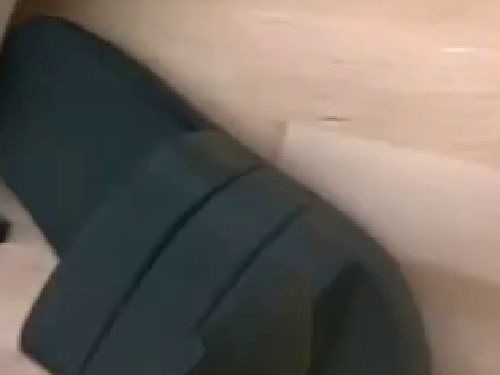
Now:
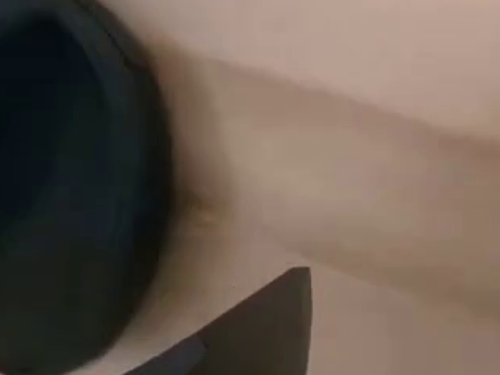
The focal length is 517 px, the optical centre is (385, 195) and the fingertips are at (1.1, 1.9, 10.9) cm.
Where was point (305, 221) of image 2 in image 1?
out of view
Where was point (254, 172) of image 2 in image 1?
[481, 360]
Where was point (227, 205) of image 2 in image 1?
out of view
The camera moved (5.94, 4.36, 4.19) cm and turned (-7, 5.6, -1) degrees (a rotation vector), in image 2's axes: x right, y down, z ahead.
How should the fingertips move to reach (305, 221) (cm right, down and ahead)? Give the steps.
Same point in image 1: out of view, so can't triangulate
Estimated depth ≈ 15.8 cm
Right of the camera = (x - centre x) × depth / focal length = (305 - 385) × 15.8 / 517 = -2.4 cm
Down from the camera = (y - centre y) × depth / focal length = (221 - 195) × 15.8 / 517 = 0.8 cm
Offset = (right, down, depth) - fingertips = (-2.4, 0.8, 15.8) - (1.1, 1.9, 10.9) = (-3.5, -1.1, 4.9) cm
Between the fingers? no
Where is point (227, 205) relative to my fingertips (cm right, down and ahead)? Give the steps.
Same point in image 1: out of view, so can't triangulate
Estimated depth ≈ 16.2 cm
Right of the camera = (x - centre x) × depth / focal length = (227 - 385) × 16.2 / 517 = -5.0 cm
Down from the camera = (y - centre y) × depth / focal length = (205 - 195) × 16.2 / 517 = 0.3 cm
Offset = (right, down, depth) - fingertips = (-5.0, 0.3, 16.2) - (1.1, 1.9, 10.9) = (-6.1, -1.6, 5.3) cm
Between the fingers? no
